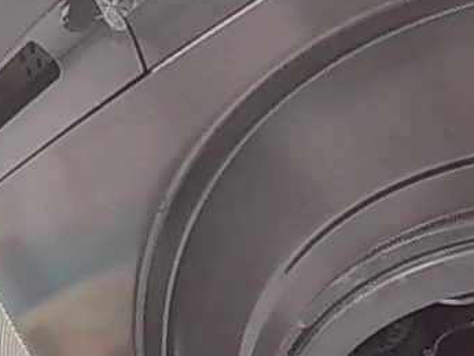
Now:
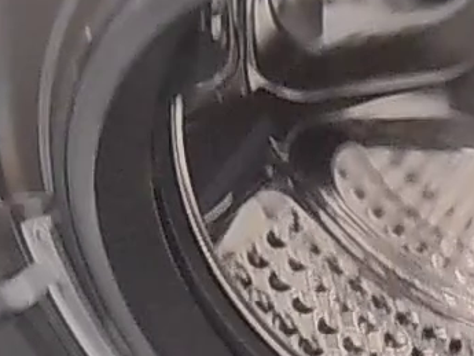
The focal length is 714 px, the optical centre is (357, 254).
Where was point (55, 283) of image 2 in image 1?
out of view
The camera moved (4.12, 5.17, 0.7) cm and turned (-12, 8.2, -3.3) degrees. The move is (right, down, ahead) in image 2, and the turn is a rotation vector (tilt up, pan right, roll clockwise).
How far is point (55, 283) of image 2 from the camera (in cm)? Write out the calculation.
Match in image 1: out of view, so can't triangulate
Estimated depth ≈ 36.4 cm
